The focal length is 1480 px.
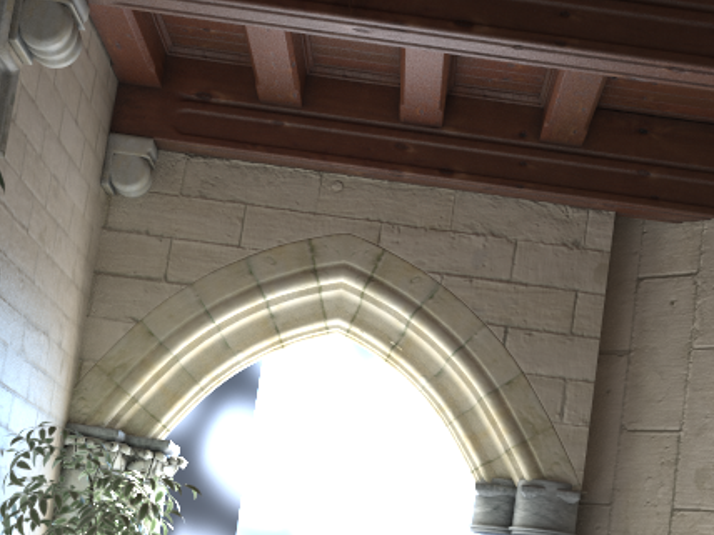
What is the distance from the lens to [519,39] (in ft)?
15.5

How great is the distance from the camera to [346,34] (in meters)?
4.89

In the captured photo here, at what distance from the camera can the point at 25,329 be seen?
5.31 m

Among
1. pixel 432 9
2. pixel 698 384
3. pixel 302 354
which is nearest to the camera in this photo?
pixel 432 9

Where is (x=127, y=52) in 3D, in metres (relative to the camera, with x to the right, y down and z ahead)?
(-0.89, -0.83, 5.95)

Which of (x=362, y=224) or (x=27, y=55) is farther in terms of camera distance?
(x=362, y=224)

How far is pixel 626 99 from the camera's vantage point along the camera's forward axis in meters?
6.09

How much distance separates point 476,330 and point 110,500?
5.95ft

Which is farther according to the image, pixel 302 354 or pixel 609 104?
pixel 302 354

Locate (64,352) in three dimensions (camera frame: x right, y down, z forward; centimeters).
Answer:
(-115, 34, 590)

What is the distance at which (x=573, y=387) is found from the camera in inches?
239

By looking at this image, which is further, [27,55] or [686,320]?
[686,320]

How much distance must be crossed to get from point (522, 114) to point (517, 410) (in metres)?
1.23

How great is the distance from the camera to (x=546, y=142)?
620 cm

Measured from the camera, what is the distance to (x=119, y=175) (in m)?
6.19

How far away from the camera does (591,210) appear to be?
6262 mm

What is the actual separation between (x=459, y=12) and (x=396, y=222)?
1.64m

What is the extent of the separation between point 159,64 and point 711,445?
2.72 m

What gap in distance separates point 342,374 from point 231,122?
2.15 meters

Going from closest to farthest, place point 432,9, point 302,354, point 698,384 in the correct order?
point 432,9, point 698,384, point 302,354

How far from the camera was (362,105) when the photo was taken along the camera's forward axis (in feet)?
20.5

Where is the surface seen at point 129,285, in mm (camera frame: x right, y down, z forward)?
(-943, 81, 6230)

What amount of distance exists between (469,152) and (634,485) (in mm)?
1546
